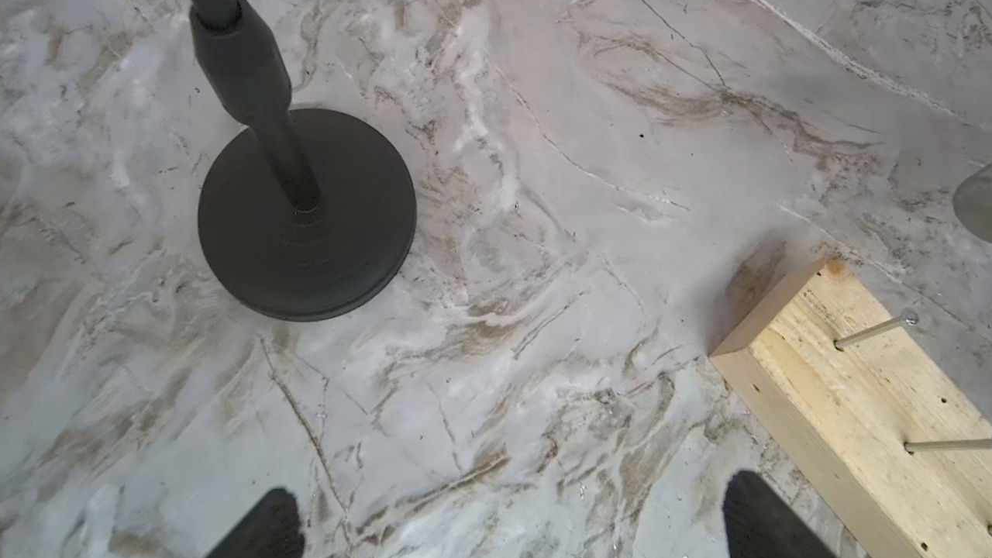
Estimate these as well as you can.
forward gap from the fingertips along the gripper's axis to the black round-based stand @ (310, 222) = 177 mm.
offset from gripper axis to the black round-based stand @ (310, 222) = 94 mm to the left and 37 mm down.
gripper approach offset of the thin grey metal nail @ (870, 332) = 148 mm.
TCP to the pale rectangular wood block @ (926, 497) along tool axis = 101 mm.
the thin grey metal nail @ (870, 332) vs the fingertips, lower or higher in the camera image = Higher.
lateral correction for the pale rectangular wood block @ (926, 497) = Right.
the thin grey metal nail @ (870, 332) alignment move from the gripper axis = 191 mm to the right and 80 mm down.
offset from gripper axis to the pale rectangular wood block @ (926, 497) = 204 mm to the right and 133 mm down.
